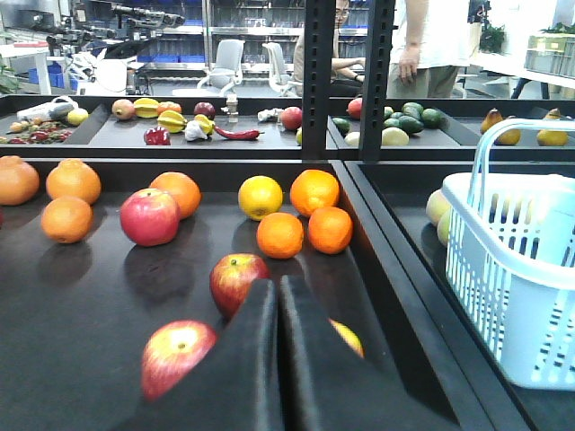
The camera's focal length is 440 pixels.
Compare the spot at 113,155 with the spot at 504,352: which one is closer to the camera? spot at 504,352
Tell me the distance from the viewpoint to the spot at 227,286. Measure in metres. 0.519
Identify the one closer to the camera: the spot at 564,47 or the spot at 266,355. spot at 266,355
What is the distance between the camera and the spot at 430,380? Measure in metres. 0.394
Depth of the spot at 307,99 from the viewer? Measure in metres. 0.944
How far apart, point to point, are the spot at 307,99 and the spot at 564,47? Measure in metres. 2.317
